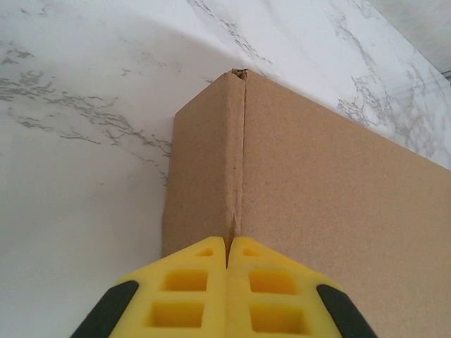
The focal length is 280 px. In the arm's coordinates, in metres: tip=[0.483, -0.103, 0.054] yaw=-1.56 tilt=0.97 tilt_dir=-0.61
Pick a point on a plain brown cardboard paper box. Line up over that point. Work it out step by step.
Plain brown cardboard paper box: at (271, 168)
Going straight down, the gripper lands at: (175, 247)
Offset right in the image ≈ 0.017 m
Offset up in the image ≈ 0.032 m
Image right, in the arm's axes = (cos(yaw), sin(yaw)) = (cos(-1.56), sin(-1.56)) = (0.011, -1.000)
Image up, in the arm's axes = (-sin(yaw), cos(yaw)) = (1.000, 0.011)
Move = offset right × image right + offset up × image up = 0.017 × (0.011, -1.000) + 0.032 × (1.000, 0.011) = (0.032, -0.017) m
Goal = tip + move = (0.483, -0.103) + (0.032, -0.017) = (0.515, -0.120) m
Length of the move = √(0.032² + (-0.017)²) = 0.036 m
Lined up before moving (within 0.02 m)? 0.036 ≥ 0.02, so no
